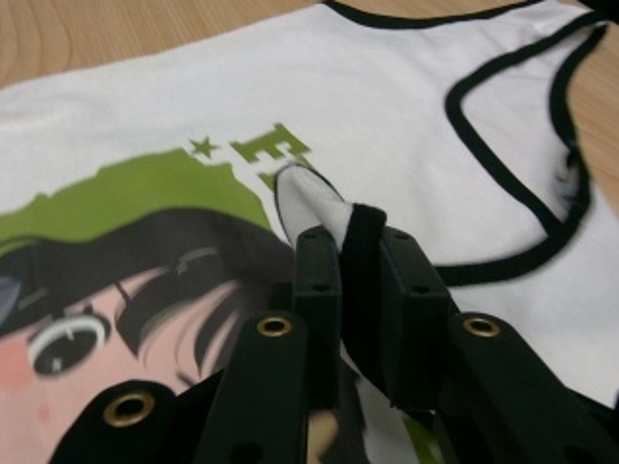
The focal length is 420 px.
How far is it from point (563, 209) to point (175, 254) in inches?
6.37

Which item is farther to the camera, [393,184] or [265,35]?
[265,35]

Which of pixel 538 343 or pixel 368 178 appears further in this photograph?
pixel 368 178

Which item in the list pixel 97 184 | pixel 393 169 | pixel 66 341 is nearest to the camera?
pixel 66 341

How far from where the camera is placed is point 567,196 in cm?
18.6

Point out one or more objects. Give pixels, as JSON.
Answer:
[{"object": "white fabric", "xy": [316, 205]}]

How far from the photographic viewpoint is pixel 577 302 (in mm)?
152

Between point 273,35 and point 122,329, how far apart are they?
0.182 m

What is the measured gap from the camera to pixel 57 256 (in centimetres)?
14.9

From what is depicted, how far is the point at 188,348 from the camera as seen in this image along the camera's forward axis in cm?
13.3

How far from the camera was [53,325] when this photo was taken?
0.135m

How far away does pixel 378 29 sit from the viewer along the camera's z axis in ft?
0.830

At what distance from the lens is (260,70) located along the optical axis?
223 mm

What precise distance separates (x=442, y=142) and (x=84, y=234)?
159mm

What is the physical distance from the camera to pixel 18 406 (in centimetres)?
12.0

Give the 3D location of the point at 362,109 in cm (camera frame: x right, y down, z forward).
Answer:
(2.7, -6.2, 21.1)

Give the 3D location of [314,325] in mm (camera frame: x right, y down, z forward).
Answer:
(1, 17, 76)

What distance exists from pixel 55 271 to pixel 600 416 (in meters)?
0.156
